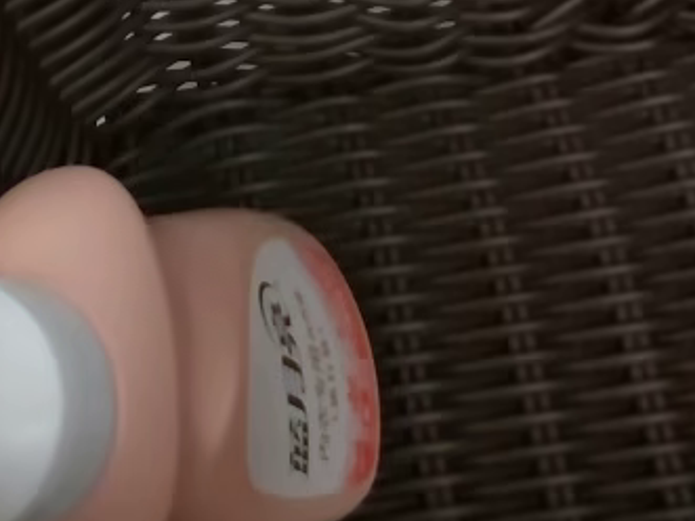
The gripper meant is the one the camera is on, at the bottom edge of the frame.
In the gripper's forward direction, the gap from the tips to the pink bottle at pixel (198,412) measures 4 centimetres.
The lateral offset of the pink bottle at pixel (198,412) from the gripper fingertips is 1 centimetre to the left.
